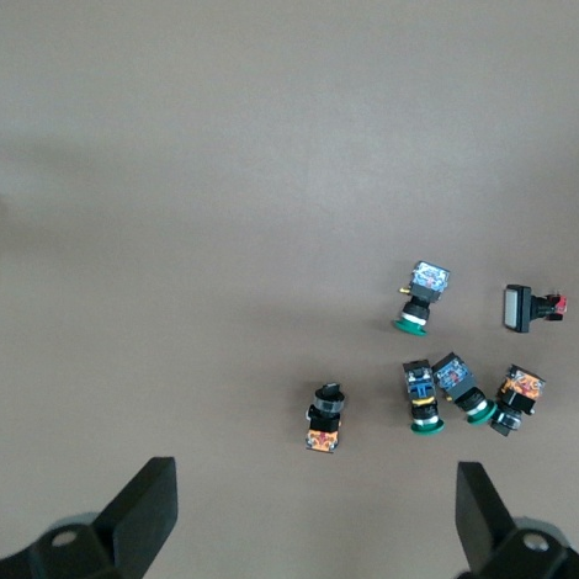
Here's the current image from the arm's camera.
You're trying to reach the green buttons near (x=455, y=384). Move left or right?
right

By how much should the gripper move forward to bring its tips level with the green buttons near (x=455, y=384), in centimetres?
36 cm

